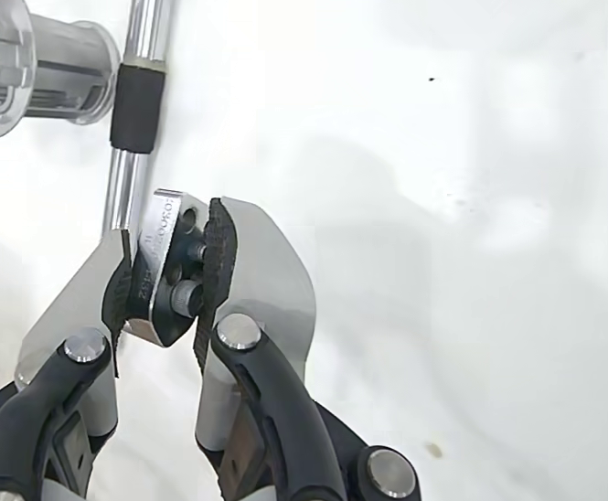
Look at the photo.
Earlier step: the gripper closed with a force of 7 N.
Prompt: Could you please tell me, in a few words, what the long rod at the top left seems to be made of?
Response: Shiny, chrome-like metal

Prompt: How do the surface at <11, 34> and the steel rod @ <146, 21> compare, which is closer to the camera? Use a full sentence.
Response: Between the surface at <11, 34> and the steel rod @ <146, 21>, the one more in the foreground is the surface at <11, 34>.

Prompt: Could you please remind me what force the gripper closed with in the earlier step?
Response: The gripper closed with a force of 7 N.

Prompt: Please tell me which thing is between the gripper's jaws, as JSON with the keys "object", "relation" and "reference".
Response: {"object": "small metal part with holes", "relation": "between", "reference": "gripper jaws"}

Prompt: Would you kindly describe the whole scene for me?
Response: A two-jawed gripper with dark, ridged pads is positioned around a small metal part with holes, over a pale white surface. A shiny rod with a black band and a clear, round-ended item are at the upper left. The right side of the surface is mostly empty, apart from soft shadows and a few small specks.

